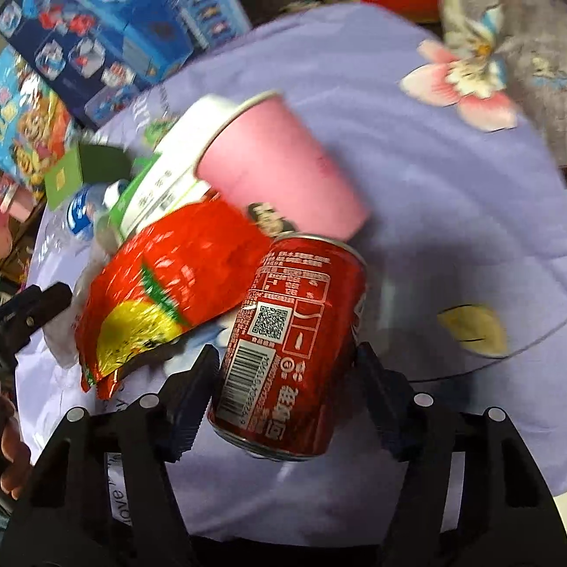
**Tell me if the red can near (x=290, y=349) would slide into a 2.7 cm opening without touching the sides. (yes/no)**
No

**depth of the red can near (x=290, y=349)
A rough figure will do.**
The depth is 0.10 m.

